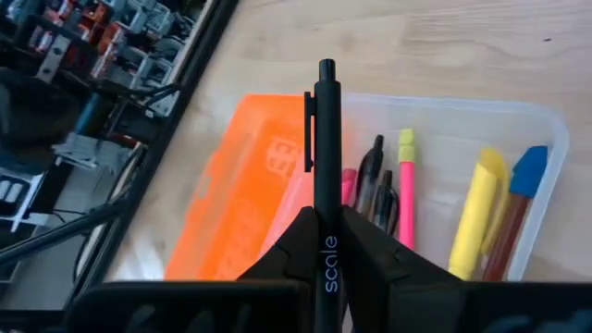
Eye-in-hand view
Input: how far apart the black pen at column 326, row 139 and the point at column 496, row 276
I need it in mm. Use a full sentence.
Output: In the real scene, the black pen at column 326, row 139 and the point at column 496, row 276 are separated by 107 mm, point to point.
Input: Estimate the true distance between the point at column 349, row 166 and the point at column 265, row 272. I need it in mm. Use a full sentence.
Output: The 3D distance between the point at column 349, row 166 and the point at column 265, row 272 comes to 172 mm.
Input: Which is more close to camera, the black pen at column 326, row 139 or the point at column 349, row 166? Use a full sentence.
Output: Of the point at column 349, row 166 and the black pen at column 326, row 139, the one nearer the lens is the black pen at column 326, row 139.
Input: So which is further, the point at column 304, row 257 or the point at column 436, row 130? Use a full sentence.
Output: Of the pair the point at column 304, row 257 and the point at column 436, row 130, the one farther out is the point at column 436, row 130.
